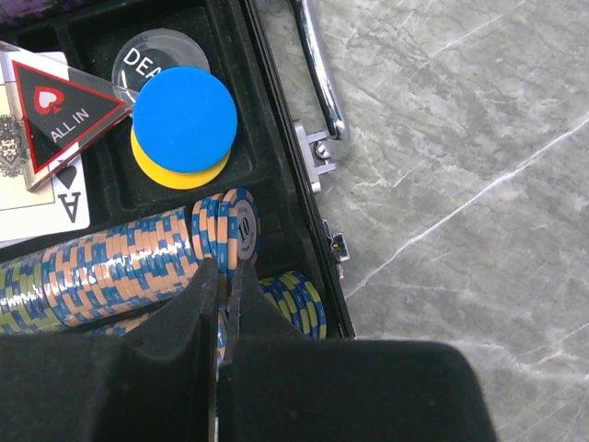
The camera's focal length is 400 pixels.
Does the blue disc @ 186,108 fit in 2cm of space side to side? Reply YES or NO.
=> NO
Range to the silver handle? Round it. Reply in plain English.
=> Approximately 20cm.
the depth at the blue disc @ 186,108? Round it. Reply in plain English.
=> I'd estimate 19cm.
